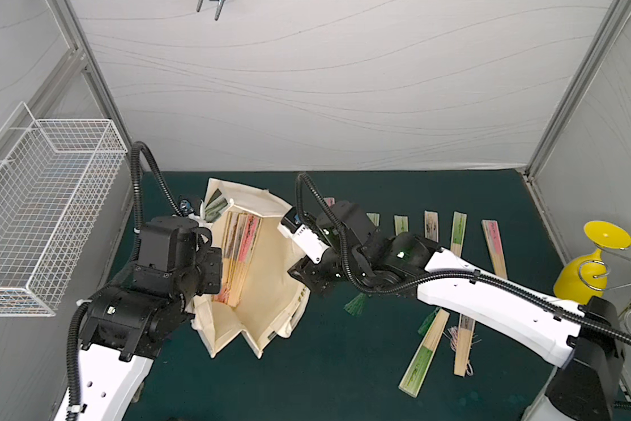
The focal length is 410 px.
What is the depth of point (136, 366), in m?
0.427
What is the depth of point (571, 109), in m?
1.085
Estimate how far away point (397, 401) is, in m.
0.840
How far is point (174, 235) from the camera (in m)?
0.488
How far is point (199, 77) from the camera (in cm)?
102.3
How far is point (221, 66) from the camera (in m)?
1.000
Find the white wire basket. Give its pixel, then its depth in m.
(63, 174), 0.792 m
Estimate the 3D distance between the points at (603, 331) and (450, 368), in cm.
48.6
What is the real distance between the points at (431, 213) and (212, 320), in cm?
66.8
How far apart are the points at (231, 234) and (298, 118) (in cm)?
38.1
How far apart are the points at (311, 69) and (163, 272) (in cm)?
67.1
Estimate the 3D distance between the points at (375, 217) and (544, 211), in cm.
51.6
